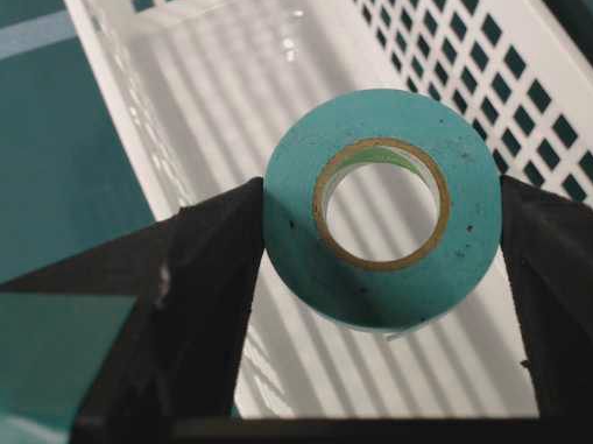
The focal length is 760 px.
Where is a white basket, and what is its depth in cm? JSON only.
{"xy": [466, 14], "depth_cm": 28.5}
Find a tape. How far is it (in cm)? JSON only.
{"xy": [466, 222], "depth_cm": 14.1}
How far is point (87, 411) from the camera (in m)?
0.079
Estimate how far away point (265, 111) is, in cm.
36.7
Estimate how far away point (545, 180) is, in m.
0.277
